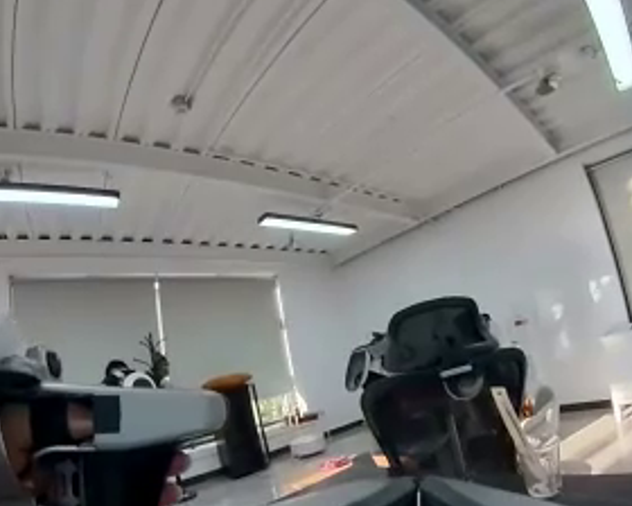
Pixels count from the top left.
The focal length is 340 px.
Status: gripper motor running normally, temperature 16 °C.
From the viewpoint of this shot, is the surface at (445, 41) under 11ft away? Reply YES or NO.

YES

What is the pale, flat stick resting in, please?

In a clear container

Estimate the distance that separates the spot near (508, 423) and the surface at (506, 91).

I get 7.8ft.

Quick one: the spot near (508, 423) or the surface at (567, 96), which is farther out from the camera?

The surface at (567, 96) is more distant.

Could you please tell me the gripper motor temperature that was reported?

16 °C

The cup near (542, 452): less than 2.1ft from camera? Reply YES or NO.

YES

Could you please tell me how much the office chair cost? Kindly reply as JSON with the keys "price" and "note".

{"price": null, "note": "The price can't be told from the photo."}

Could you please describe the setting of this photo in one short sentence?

It is a bright indoor room with white walls and a ribbed white ceiling.

